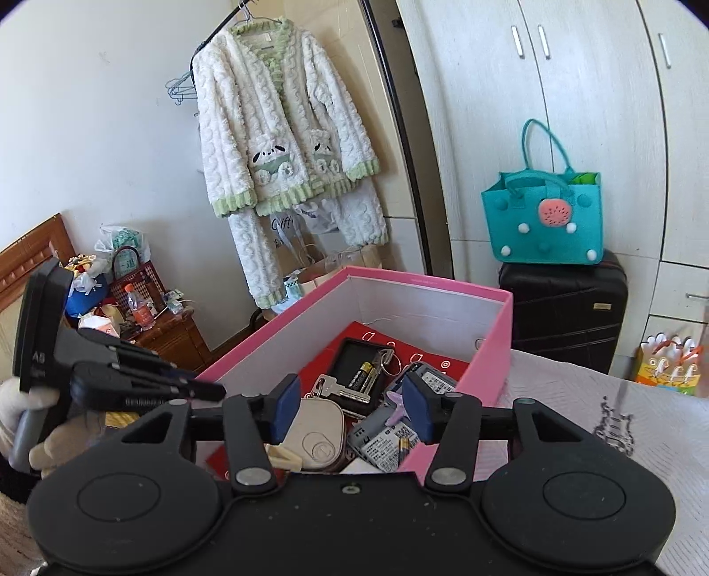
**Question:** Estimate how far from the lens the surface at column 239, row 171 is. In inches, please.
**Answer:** 32.8 inches

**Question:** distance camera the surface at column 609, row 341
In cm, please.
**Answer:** 66.3 centimetres

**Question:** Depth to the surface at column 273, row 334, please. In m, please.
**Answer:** 0.337 metres

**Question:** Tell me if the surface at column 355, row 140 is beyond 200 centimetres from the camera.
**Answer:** no

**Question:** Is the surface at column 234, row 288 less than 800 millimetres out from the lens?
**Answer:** no

